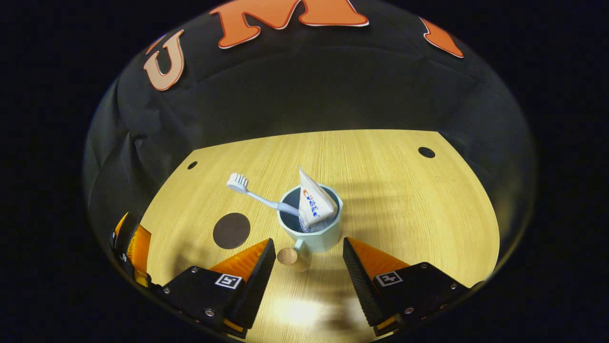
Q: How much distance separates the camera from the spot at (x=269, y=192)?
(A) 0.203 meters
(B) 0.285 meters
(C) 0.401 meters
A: B
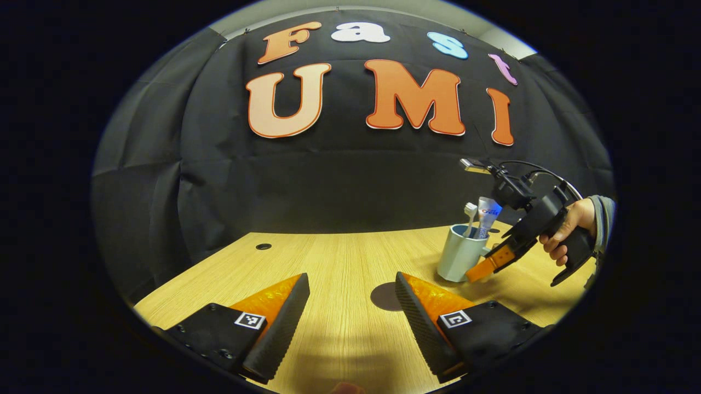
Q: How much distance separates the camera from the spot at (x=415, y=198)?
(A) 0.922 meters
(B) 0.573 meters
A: B
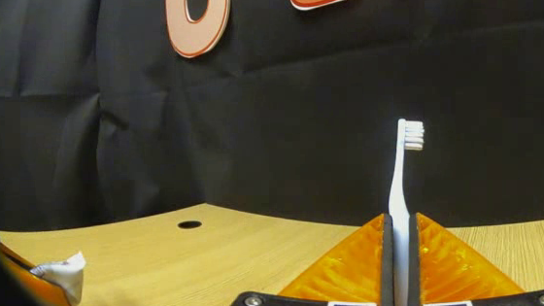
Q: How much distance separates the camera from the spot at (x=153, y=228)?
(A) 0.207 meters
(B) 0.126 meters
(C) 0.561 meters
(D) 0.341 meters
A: C
